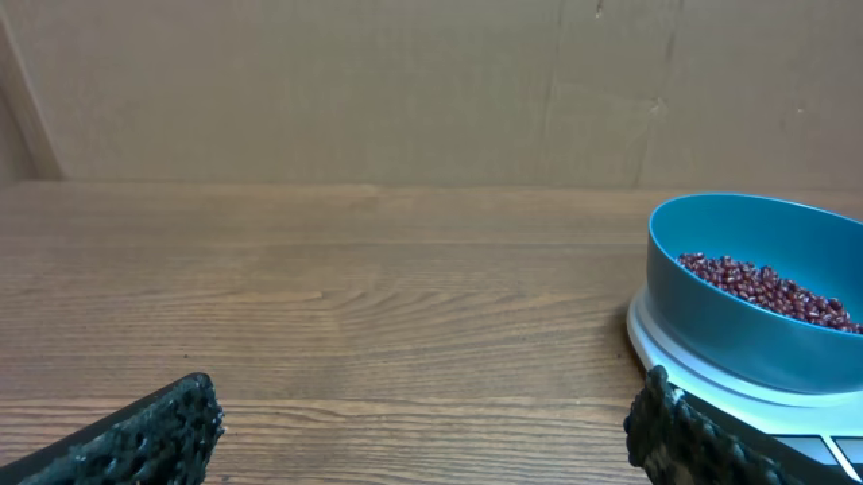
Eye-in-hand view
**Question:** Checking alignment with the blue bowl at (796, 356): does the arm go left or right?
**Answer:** right

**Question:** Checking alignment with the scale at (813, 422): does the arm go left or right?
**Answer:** right

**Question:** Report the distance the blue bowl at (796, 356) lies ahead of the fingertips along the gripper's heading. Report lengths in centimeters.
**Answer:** 11.0 centimeters

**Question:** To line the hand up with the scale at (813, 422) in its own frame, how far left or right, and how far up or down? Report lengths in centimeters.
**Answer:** right: 22.6 centimeters / down: 13.6 centimeters

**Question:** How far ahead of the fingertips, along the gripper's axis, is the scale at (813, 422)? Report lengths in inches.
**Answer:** 4.5 inches

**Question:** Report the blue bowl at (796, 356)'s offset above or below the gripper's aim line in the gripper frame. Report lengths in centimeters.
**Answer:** down: 8.3 centimeters

